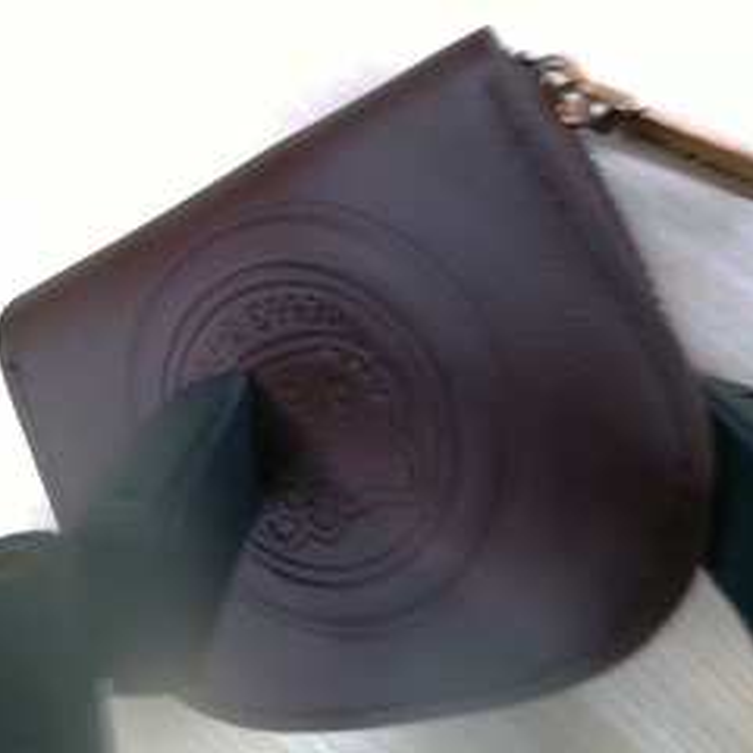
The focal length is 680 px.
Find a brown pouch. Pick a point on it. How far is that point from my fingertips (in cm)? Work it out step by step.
Where the fingertips would meet: at (454, 415), depth ≈ 11.2 cm
Brown pouch: at (400, 268), depth ≈ 8.8 cm
Forward = object depth - fingertip depth = 8.8 - 11.2 = -2.4 cm
Right of the fingertips ≈ -0.9 cm
Down from the fingertips ≈ -2.0 cm
Total distance = sqrt(forward^2 + right^2 + down^2) = sqrt((-2.4)^2 + (-0.9)^2 + (-2.0)^2) = 3.3 cm
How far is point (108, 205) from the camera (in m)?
0.13
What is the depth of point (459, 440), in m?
0.09
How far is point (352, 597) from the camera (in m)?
0.10
